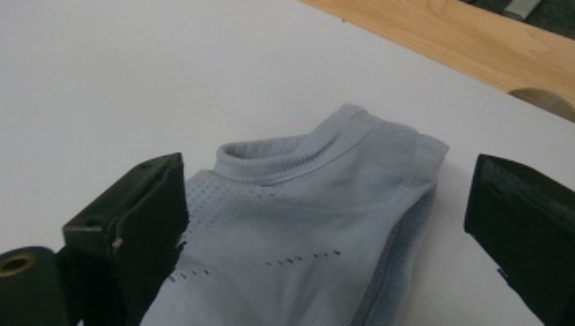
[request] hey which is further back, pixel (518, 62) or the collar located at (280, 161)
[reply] It would be pixel (518, 62).
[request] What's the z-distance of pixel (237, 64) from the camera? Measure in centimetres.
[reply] Around 27.0cm.
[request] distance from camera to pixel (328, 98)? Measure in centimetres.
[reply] It's about 24.1cm away.
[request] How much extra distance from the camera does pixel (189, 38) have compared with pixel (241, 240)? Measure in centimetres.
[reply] Roughly 11.1cm farther from the camera.
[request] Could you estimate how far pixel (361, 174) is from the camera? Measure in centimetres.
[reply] It's roughly 19.1cm from the lens.
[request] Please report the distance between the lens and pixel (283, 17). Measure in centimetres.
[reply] It's roughly 29.3cm from the lens.
